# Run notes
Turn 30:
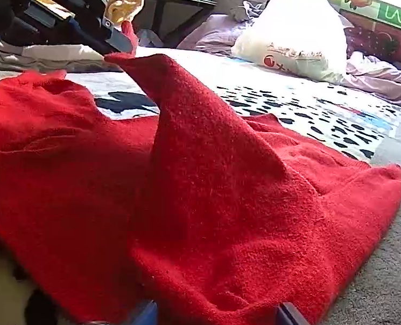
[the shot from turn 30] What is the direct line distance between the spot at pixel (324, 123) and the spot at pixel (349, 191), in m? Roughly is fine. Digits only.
0.29
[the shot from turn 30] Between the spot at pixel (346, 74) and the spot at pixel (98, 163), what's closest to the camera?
spot at pixel (98, 163)
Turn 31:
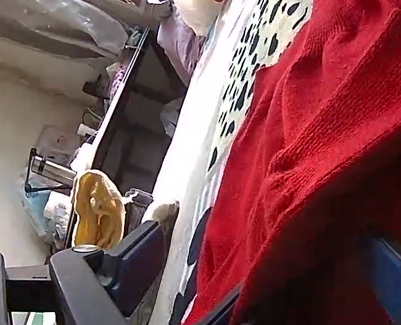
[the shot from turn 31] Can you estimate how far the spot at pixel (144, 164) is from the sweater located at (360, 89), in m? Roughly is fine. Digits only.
2.27
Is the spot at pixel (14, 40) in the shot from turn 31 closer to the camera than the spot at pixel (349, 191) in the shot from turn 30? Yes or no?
No
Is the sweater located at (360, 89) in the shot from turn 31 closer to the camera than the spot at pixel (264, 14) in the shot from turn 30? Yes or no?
Yes
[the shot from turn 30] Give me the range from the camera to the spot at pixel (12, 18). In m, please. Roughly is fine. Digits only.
0.23
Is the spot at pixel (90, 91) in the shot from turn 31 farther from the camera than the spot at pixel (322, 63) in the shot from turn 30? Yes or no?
Yes
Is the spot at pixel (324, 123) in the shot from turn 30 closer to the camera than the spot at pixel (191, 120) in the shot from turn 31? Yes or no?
Yes
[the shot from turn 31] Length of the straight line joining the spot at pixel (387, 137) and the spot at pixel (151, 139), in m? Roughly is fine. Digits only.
2.38
